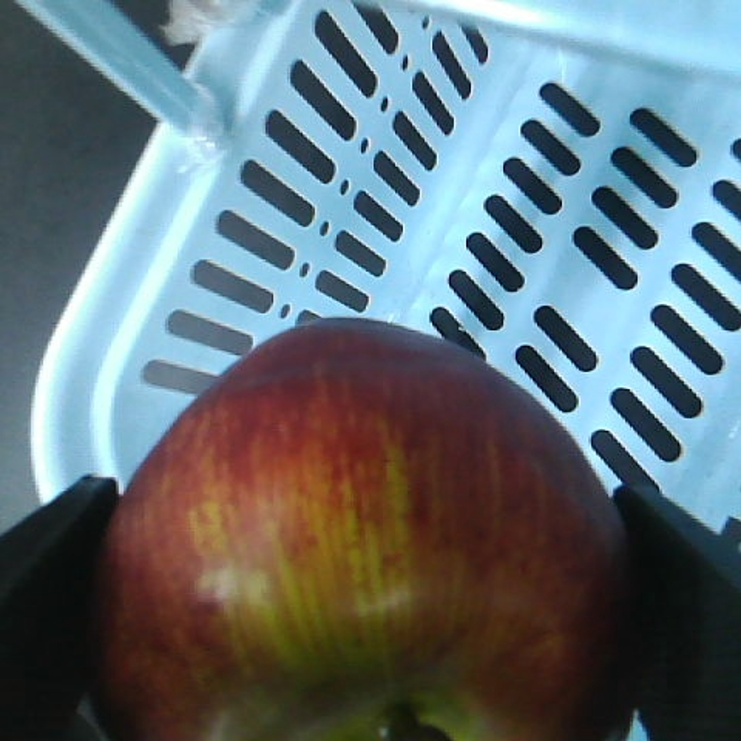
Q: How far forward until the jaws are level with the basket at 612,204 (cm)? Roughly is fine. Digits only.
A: 19
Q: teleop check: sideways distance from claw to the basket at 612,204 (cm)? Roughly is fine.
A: right by 9
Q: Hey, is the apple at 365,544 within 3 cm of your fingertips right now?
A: no
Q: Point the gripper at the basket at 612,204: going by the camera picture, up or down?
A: up
